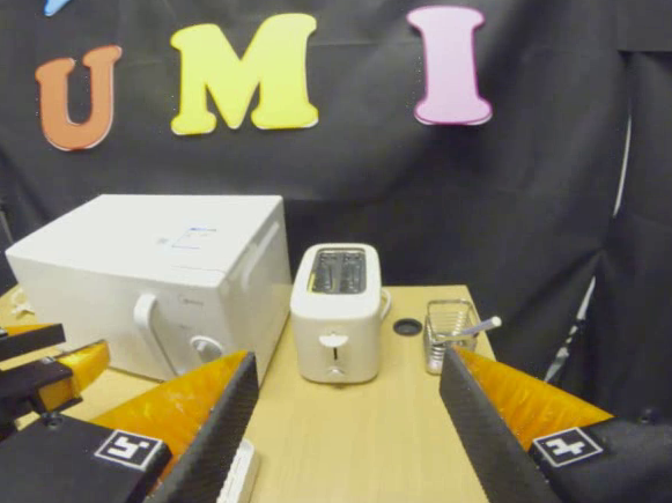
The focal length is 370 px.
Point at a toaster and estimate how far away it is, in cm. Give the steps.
Location: (337, 309)
Endpoints: (290, 314), (385, 314)
Span in the image = 385 − 290 = 95 px
Actual span ≈ 13.1 cm
Distance = focal length × actual span ÷ span in the image = 370 × 13.1 ÷ 95 = 51.0 cm
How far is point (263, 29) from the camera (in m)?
0.746
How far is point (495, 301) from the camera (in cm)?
89.9
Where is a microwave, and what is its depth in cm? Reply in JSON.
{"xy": [159, 275], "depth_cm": 40.3}
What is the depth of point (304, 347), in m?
0.504
